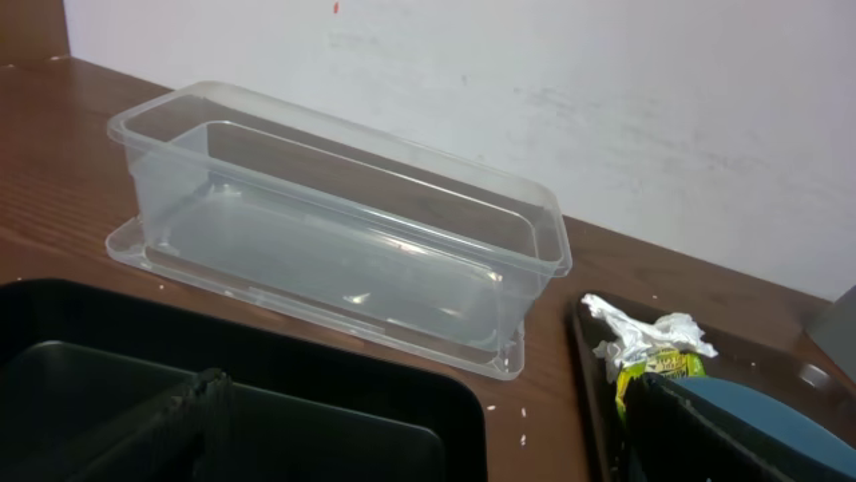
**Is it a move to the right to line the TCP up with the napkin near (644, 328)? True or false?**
True.

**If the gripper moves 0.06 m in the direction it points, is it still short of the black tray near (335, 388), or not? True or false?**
True.

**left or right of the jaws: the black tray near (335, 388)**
Left for the black tray near (335, 388).

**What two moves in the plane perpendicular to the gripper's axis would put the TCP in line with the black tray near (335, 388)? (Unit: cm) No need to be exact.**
It's 6 cm left and 12 cm down.

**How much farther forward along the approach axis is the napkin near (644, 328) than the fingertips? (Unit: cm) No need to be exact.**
22 cm from the fingertips.

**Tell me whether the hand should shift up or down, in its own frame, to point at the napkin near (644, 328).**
Move down.

